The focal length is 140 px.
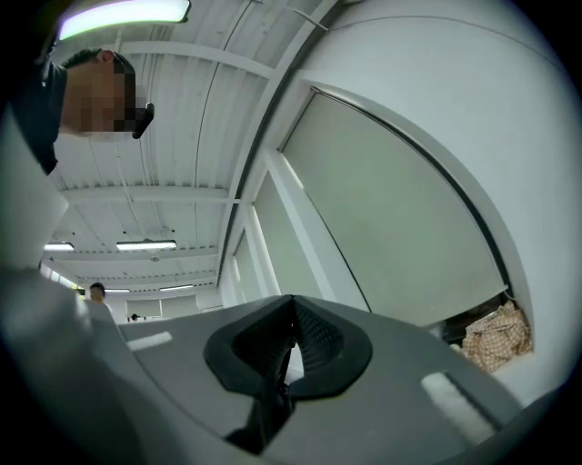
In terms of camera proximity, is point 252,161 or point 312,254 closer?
point 312,254

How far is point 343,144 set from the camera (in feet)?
2.618

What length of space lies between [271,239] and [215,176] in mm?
1175

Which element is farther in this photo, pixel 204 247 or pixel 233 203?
pixel 204 247

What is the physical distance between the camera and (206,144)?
1.250 meters

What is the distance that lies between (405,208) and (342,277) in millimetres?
504

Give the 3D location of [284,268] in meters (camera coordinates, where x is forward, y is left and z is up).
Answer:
(1.318, 0.104, -0.373)

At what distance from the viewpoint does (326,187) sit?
93.4 centimetres

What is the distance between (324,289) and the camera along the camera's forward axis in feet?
2.287

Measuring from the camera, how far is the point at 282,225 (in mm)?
1325

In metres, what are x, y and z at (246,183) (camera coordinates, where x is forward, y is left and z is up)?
(1.714, 0.636, 0.624)

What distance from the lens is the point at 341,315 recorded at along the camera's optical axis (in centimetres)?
7.2

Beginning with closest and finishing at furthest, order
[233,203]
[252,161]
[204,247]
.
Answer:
[252,161], [233,203], [204,247]

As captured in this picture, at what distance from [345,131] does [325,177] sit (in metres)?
0.352

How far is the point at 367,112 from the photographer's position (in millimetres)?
628

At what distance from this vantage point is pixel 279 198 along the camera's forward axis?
134.9 cm

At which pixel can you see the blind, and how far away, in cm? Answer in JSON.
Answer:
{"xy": [391, 209], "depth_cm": 61.2}

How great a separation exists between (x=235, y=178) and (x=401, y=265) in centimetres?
184.9
